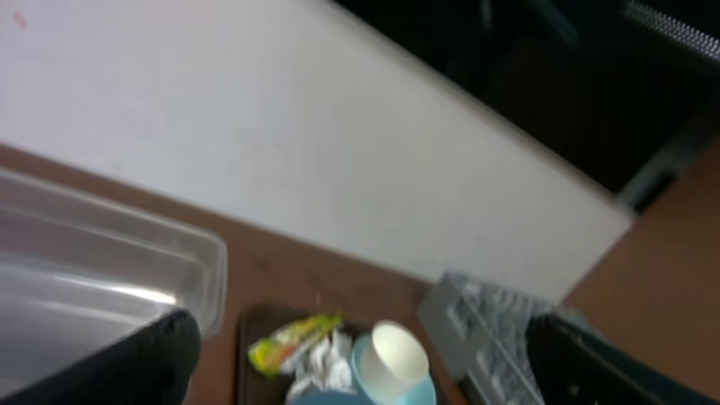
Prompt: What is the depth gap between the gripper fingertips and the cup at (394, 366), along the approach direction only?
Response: 0.224 m.

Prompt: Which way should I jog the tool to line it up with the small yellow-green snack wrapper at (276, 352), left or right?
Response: Left.

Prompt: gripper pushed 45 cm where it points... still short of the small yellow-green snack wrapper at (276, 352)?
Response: No.

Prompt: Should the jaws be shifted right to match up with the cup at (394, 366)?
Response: Yes.

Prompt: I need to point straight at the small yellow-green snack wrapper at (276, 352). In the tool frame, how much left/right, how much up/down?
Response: 0.097 m to the left and 0.259 m down.

